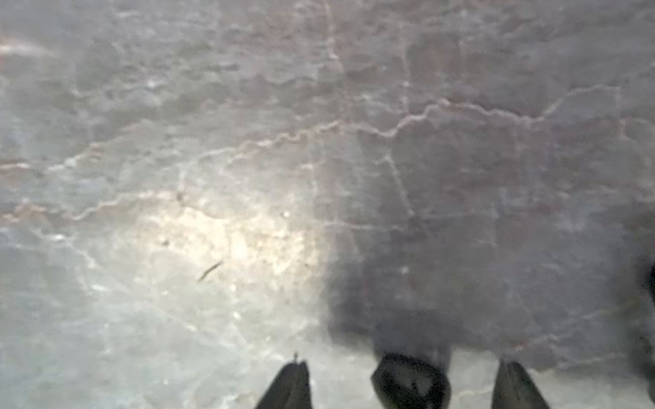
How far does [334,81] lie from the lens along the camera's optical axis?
9.2cm

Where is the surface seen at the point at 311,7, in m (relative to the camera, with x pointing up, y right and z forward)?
(0.034, -0.003, 0.088)

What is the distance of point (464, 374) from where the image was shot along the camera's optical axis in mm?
111

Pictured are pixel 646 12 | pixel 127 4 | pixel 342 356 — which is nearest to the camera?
pixel 646 12

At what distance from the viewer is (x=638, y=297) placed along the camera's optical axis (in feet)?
0.32

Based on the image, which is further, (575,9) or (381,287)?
(381,287)

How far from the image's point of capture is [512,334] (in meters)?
0.10

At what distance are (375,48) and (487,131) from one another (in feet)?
0.08

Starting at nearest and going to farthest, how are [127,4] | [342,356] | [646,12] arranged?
1. [646,12]
2. [127,4]
3. [342,356]

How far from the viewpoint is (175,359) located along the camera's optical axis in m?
0.12

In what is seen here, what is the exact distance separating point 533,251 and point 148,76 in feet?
0.27

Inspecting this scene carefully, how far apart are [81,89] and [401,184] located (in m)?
0.07

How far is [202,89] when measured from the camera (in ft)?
0.32

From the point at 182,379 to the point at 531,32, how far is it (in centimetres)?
10.4

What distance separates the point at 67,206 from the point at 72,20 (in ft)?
0.12

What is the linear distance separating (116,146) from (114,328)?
4.1 cm

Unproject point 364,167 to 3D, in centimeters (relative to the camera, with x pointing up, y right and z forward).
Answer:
(0.7, 0.8, 9.8)

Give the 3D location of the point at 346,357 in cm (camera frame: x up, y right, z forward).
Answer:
(-3.0, 0.5, 11.6)

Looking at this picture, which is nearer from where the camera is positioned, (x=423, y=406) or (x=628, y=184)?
(x=628, y=184)

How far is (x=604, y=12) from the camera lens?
7.7 cm

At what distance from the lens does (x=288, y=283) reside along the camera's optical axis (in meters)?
0.11

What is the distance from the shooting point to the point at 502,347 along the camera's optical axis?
0.11m
